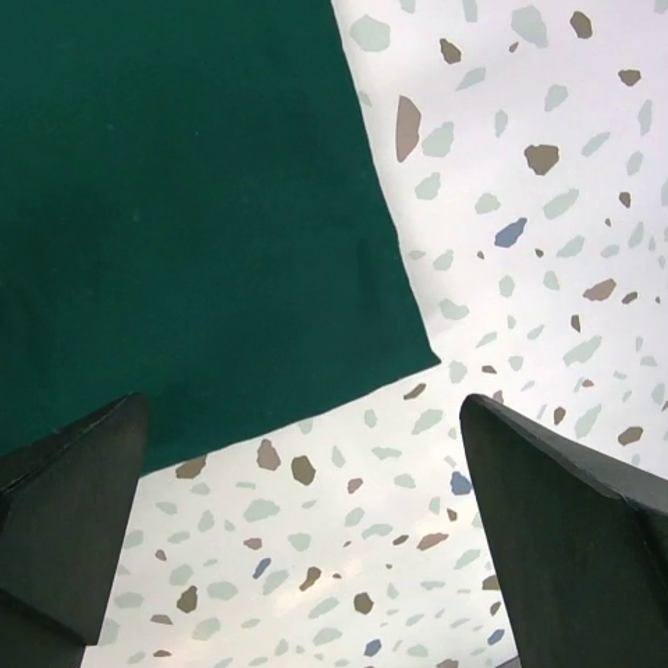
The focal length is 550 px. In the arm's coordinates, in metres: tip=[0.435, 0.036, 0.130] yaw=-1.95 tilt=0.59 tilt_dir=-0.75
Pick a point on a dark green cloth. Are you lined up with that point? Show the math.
Dark green cloth: at (117, 198)
Spot straight below the gripper: (248, 303)
Gap right in the image ~ -0.052 m
Gap up in the image ~ 0.048 m
Image right, in the arm's axes = (cos(yaw), sin(yaw)) = (cos(-1.95), sin(-1.95)) = (-0.370, -0.929)
Image up, in the arm's axes = (-sin(yaw), cos(yaw)) = (0.929, -0.370)
Move = gap right * image right + gap up * image up = -0.052 * (-0.370, -0.929) + 0.048 * (0.929, -0.370) = (0.064, 0.031) m
Goal = tip + move = (0.435, 0.036) + (0.064, 0.031) = (0.499, 0.067) m
Length of the move = sqrt(0.064**2 + 0.031**2) = 0.071 m
Lined up (within 0.02 m)? 0.071 >= 0.02, so no
